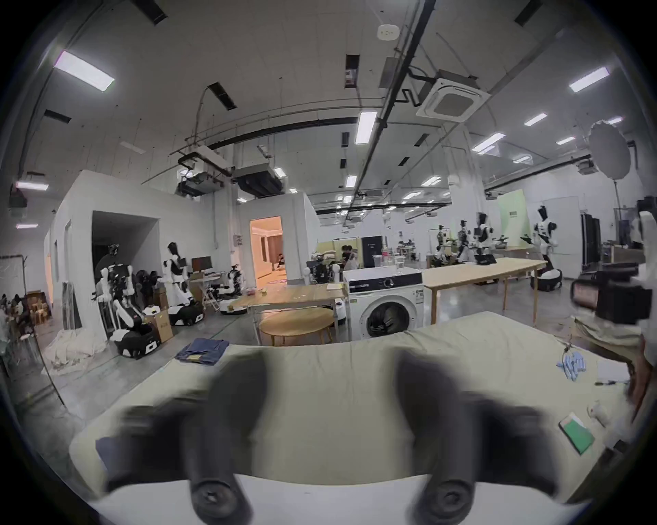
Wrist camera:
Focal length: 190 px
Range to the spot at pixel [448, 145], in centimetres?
525 cm
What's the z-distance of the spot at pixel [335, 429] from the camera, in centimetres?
43 cm
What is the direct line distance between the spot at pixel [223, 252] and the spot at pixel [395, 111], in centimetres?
702 cm
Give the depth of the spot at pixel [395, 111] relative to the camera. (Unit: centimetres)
465 cm
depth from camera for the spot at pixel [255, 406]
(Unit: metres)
0.52 m
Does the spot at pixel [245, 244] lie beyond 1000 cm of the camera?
nope
